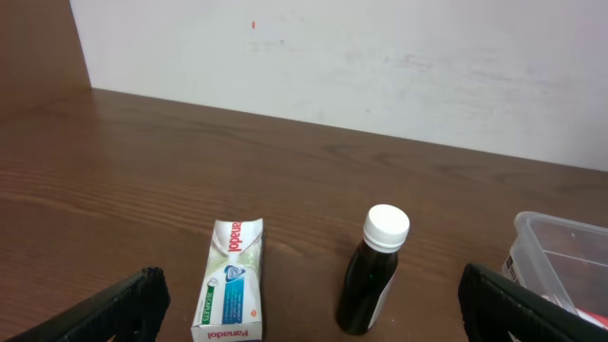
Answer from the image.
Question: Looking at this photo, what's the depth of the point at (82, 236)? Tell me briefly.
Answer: Approximately 321 millimetres.

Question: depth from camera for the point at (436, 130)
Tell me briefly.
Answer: 601 millimetres.

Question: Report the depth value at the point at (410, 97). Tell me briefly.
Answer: It's 580 millimetres away.

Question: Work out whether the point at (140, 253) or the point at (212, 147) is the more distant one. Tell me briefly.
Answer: The point at (212, 147).

